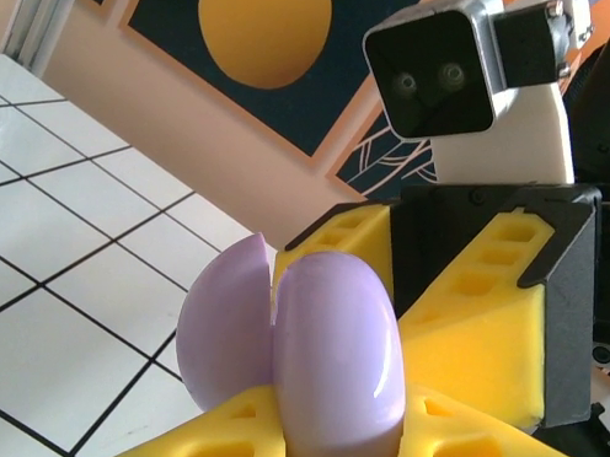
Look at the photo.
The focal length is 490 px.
Operator: i need the depth for the surface at (x=210, y=211)
A: 24.7 inches B: 12.7 inches
Robot: A
Operator: Which sits in front relative to the camera, the surface at (x=341, y=145) or the surface at (x=81, y=394)?
A: the surface at (x=341, y=145) B: the surface at (x=81, y=394)
Robot: B
Operator: Can you tell how far the surface at (x=354, y=159) is from the camera?
A: 45.1 inches B: 26.5 inches
Robot: B
Operator: Distance of the surface at (x=202, y=354) from the lens?
A: 3.7 inches B: 8.1 inches
Robot: A
Operator: How far does the surface at (x=51, y=30) lie from the point of view of this shot?
A: 13.3 inches B: 27.0 inches C: 54.7 inches D: 110.8 inches
Robot: B
Operator: So how far away from us is the surface at (x=303, y=154) in this picture?
A: 26.9 inches B: 13.9 inches
Robot: A
